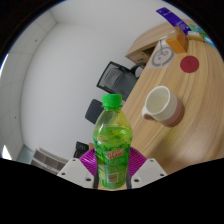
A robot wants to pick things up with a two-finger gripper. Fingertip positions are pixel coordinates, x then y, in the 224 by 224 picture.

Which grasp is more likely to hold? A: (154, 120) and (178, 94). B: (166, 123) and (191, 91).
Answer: A

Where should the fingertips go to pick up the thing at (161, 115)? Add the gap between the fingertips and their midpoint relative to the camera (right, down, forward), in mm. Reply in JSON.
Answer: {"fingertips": [[152, 120], [174, 90]], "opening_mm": 90, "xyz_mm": [119, -14, 178]}

